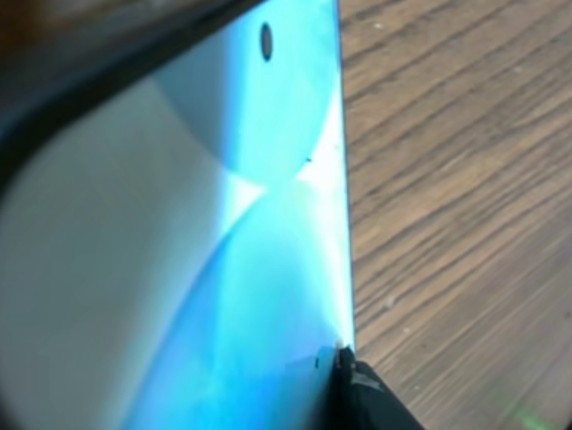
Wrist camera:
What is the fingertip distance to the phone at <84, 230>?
About 0.055 meters

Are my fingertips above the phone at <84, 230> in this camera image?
No

